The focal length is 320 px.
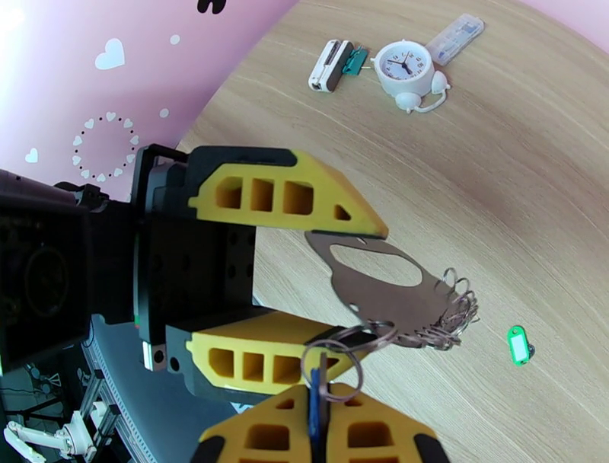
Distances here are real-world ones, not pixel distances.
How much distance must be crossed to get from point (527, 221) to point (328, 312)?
0.920 feet

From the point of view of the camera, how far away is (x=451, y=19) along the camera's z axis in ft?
1.328

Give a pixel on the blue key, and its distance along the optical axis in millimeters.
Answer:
(313, 407), 73 millimeters

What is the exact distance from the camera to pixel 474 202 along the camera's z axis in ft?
1.163

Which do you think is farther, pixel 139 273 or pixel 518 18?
pixel 518 18

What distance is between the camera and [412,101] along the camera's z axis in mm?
399

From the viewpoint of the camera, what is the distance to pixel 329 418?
71 mm

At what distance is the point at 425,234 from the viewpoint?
0.376 m

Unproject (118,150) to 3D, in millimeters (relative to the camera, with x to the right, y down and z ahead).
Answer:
(-444, -200, 589)

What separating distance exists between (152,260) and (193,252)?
2.2 centimetres

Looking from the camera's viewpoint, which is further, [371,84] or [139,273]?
[371,84]

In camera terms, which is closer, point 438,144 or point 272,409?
point 272,409

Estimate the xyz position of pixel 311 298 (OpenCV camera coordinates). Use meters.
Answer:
(-0.006, 0.079, 0.424)

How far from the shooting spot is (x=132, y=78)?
512mm

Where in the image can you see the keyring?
[357, 298]

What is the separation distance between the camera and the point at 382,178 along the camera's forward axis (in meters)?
0.413

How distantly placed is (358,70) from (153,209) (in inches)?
17.58

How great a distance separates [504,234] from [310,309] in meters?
0.266

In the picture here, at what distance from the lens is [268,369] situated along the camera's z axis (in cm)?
10.2
